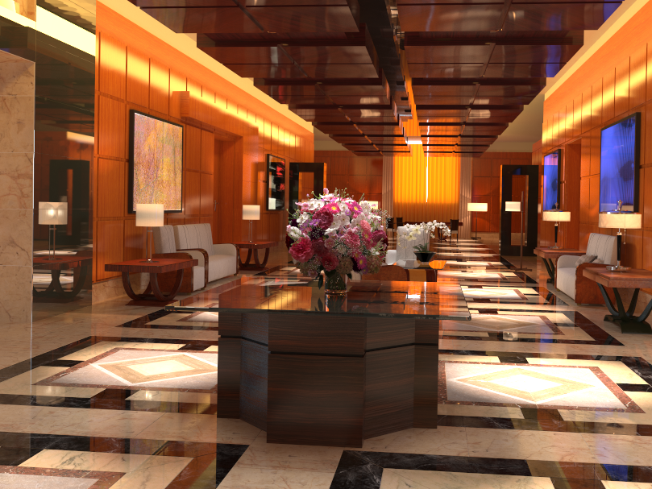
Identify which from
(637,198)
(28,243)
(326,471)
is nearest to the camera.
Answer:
(326,471)

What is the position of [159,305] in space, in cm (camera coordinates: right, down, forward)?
(-206, 75, 899)

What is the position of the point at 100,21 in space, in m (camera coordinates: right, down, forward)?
(-2.87, -2.85, 9.12)

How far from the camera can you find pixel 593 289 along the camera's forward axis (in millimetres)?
9391

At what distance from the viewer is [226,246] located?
12.8 metres

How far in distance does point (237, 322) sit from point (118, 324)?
148 inches

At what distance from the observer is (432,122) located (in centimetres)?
1721

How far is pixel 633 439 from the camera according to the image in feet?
13.1

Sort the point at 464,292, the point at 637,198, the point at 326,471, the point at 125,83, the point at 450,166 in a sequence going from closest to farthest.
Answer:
the point at 326,471, the point at 637,198, the point at 125,83, the point at 464,292, the point at 450,166

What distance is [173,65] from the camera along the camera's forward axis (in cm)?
1167

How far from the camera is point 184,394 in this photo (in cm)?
491

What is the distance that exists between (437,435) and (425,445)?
19cm

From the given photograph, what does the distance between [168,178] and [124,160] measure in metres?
1.48

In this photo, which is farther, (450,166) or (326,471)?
(450,166)

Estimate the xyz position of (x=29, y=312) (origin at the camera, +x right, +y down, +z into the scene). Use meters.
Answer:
(-3.12, 0.71, 7.72)

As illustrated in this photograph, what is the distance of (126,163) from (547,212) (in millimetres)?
6780

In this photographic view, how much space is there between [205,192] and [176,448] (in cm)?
988

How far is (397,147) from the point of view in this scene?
78.3 ft

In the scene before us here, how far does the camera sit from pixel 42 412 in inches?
176

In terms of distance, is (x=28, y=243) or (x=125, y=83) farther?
(x=125, y=83)

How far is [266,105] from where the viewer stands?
18.1m

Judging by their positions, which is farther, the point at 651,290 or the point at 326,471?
the point at 651,290

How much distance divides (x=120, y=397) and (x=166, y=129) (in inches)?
280
